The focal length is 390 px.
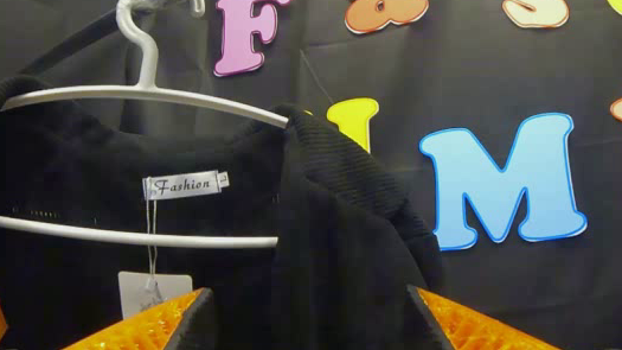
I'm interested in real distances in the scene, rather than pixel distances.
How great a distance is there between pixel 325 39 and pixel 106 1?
81.8cm

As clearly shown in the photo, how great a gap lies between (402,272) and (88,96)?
22.3 cm

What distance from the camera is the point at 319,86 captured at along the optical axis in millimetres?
925

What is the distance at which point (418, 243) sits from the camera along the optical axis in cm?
23.3

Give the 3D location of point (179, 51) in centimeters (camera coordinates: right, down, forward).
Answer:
(-42.3, -43.6, 109.6)

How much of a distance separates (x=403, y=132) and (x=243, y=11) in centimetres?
66.5

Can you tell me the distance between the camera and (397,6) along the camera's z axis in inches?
34.98

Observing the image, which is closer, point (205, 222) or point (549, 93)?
point (205, 222)

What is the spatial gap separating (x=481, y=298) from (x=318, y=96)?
0.653 metres

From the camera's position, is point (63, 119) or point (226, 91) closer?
point (63, 119)

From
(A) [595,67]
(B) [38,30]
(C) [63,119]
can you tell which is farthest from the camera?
(B) [38,30]

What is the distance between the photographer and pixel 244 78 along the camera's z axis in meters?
1.017

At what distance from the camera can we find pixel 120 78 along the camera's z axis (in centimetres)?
109.0

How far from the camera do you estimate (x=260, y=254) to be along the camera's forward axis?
23.2 centimetres

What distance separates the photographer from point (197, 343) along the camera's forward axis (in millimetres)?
131

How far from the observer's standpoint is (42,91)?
0.185 meters

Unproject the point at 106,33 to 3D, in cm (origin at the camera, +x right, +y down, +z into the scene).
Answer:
(-16.6, -12.3, 25.1)
